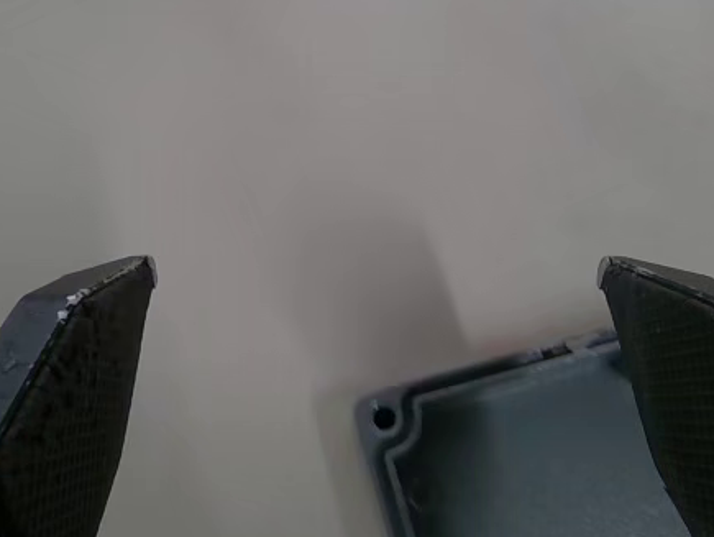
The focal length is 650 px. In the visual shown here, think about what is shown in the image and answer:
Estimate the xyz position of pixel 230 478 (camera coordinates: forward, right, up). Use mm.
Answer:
(117, -23, -38)

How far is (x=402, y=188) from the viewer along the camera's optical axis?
144 mm

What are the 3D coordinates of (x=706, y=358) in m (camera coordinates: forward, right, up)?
(0.075, 0.040, -0.010)

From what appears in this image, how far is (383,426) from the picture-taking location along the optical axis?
125mm

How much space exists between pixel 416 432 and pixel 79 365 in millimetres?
73

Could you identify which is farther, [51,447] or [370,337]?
[370,337]

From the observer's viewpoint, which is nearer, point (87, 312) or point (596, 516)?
point (87, 312)

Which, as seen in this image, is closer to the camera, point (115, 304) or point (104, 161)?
point (115, 304)

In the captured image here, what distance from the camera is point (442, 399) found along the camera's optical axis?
128 mm

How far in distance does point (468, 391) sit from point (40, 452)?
8.6cm

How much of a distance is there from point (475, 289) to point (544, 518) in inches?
1.74

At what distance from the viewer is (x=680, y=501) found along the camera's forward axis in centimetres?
8.1

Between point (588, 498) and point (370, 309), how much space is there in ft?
0.17

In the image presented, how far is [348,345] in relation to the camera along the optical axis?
0.426ft

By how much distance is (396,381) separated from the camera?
0.13 m

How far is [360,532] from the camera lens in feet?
0.39

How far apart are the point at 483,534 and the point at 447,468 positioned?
0.041 feet

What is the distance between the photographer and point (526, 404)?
0.13 metres

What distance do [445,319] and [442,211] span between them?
2.5 centimetres

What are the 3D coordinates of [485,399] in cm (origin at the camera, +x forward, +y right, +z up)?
(12.9, 2.5, -2.6)

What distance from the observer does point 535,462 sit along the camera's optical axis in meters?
0.12
